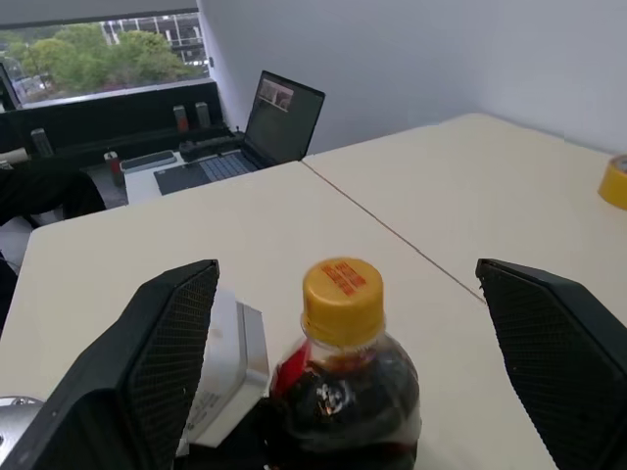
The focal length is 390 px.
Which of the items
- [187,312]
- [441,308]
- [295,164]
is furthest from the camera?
[295,164]

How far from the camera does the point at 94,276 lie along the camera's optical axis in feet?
1.33

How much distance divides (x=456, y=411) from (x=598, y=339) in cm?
22.2

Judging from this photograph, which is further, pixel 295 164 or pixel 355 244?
pixel 295 164

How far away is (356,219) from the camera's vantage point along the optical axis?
46.9cm

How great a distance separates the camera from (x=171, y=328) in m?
0.07

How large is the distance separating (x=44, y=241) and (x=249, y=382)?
459 mm

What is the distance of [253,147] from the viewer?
100.6 cm

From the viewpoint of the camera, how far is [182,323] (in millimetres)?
77

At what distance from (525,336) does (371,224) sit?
377 mm

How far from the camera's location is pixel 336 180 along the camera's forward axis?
565 mm

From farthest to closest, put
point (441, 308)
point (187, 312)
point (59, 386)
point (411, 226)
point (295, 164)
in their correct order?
point (295, 164) → point (411, 226) → point (441, 308) → point (187, 312) → point (59, 386)

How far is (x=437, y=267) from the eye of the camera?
383mm

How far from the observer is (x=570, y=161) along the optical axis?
22.72 inches

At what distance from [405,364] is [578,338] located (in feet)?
0.29

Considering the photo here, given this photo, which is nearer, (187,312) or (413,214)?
(187,312)

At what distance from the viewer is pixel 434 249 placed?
1.341 feet

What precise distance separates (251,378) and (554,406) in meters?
0.09

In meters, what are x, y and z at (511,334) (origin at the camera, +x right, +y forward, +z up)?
(0.045, 0.087, -0.022)

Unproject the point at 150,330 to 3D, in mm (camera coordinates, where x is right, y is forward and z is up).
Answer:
(-28, 65, -16)

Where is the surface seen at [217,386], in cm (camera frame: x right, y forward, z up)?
(-3.2, 12.7, -4.9)

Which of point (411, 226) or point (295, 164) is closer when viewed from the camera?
point (411, 226)

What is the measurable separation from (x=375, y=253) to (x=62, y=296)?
32.2cm
